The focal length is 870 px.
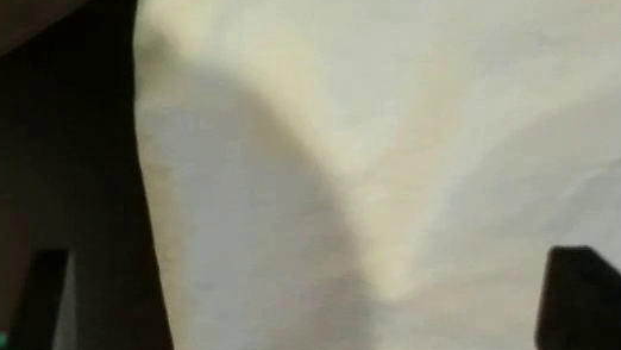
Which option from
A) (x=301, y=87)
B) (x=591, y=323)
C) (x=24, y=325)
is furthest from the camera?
(x=301, y=87)

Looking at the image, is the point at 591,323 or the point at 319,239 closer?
the point at 591,323

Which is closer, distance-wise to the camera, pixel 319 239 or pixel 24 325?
pixel 24 325

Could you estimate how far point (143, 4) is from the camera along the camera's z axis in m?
0.365

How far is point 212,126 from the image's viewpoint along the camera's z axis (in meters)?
0.382

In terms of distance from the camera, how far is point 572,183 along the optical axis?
1.339ft

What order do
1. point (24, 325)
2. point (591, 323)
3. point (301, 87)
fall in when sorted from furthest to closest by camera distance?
point (301, 87) > point (591, 323) > point (24, 325)

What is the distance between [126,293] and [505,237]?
0.176m

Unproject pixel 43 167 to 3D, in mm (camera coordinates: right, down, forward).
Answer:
(-125, -4, 395)

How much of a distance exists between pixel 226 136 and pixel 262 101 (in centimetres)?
2.2

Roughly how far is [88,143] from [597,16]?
0.226 m

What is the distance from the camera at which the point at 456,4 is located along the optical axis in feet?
1.244

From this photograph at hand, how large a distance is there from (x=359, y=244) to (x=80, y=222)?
0.130 metres

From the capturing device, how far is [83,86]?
0.391 metres

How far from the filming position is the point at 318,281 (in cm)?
40.8

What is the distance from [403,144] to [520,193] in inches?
2.21

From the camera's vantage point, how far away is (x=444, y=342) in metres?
0.420

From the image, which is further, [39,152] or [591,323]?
[39,152]

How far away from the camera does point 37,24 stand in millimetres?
1122

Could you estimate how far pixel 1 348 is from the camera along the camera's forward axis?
4.52 inches

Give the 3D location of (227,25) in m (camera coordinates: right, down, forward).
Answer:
(-0.035, -0.062, 0.363)

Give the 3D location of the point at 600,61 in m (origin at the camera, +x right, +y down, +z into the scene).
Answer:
(0.119, -0.048, 0.397)

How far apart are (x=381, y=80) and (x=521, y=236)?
9.6 centimetres
